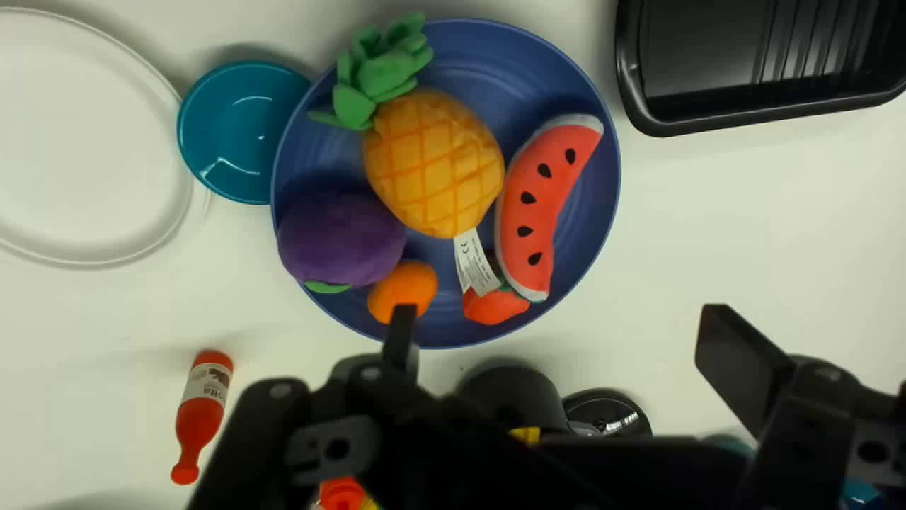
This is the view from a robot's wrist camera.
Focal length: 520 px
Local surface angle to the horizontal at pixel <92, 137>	0 degrees
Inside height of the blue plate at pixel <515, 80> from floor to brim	25 millimetres
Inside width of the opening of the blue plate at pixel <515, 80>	241 millimetres
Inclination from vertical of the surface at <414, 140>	58 degrees
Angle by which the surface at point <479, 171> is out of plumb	60 degrees
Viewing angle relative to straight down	31 degrees
